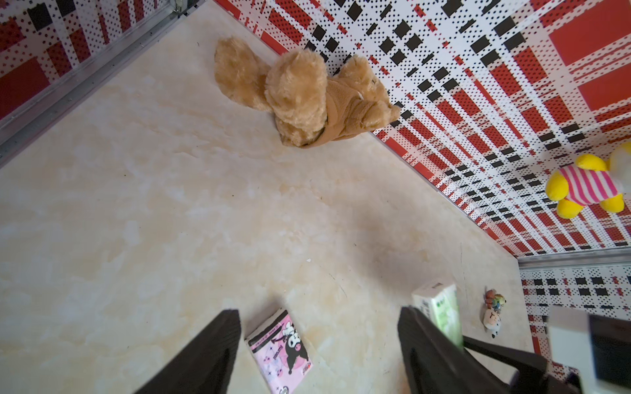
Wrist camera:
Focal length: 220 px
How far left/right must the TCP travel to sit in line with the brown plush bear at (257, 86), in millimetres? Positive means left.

79

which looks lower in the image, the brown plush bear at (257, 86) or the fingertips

the fingertips

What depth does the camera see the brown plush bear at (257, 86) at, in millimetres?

290

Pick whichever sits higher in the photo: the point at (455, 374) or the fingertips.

the fingertips

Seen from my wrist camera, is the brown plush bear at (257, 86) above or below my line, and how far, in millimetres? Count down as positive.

-75

